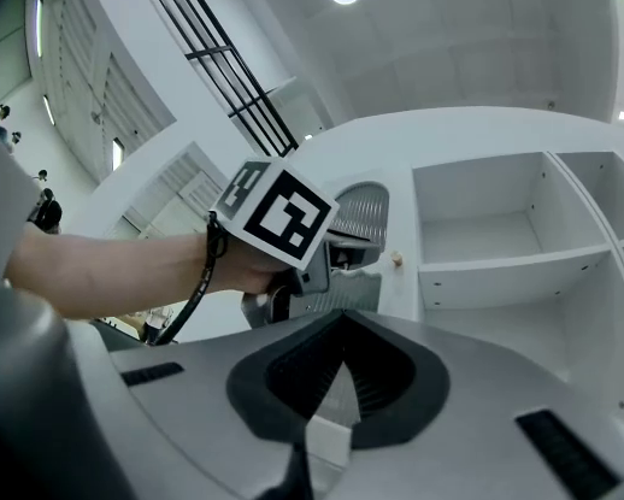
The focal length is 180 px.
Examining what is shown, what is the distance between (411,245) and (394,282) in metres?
0.076

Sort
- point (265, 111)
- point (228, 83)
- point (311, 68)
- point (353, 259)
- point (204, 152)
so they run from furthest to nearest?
point (311, 68) > point (265, 111) > point (228, 83) > point (204, 152) > point (353, 259)

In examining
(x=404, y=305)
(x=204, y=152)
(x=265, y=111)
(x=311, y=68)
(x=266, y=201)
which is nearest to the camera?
(x=266, y=201)

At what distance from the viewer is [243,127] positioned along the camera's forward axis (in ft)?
6.206

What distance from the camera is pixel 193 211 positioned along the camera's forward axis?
8.365 feet

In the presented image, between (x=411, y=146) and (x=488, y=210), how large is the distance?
29.10 inches

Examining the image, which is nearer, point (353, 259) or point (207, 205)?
point (353, 259)

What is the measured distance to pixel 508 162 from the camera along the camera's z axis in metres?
0.266

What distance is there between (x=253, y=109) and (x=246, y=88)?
0.913 feet

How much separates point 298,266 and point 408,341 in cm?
9.5

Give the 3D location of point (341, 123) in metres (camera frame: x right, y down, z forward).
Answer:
(0.545, -2.635, 3.218)

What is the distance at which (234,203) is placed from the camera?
0.419 feet

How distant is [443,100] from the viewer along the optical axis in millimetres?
2188

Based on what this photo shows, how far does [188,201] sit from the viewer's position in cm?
231.5

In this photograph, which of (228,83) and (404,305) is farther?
(228,83)

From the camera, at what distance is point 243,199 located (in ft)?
0.398

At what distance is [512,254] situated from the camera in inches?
13.09

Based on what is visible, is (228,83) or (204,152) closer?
(204,152)

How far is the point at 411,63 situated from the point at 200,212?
4394mm

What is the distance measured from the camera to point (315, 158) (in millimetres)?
1642

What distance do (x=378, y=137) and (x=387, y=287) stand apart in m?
1.393

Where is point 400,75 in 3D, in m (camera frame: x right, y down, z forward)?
(1.536, -3.241, 2.201)

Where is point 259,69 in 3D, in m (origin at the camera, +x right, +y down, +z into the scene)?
(-0.950, -2.730, 2.025)
